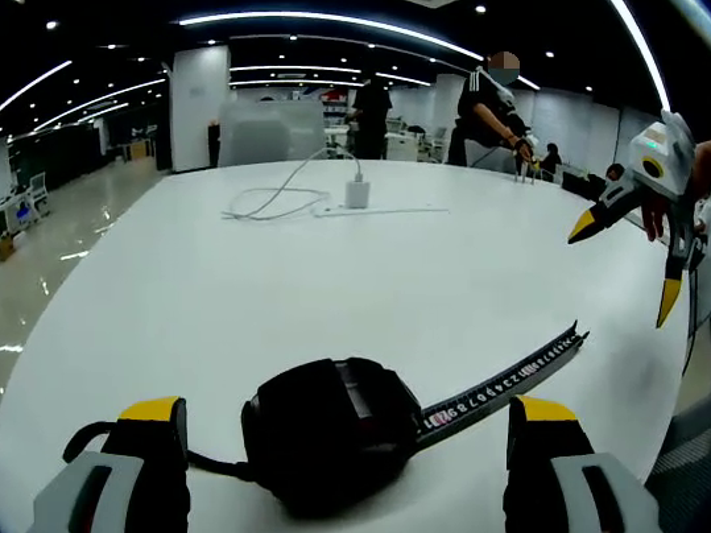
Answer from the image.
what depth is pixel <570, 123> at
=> Roughly 368.5cm.
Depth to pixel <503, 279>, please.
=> I'd say 34.9cm.
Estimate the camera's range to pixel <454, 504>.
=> Somewhere near 11.8cm.
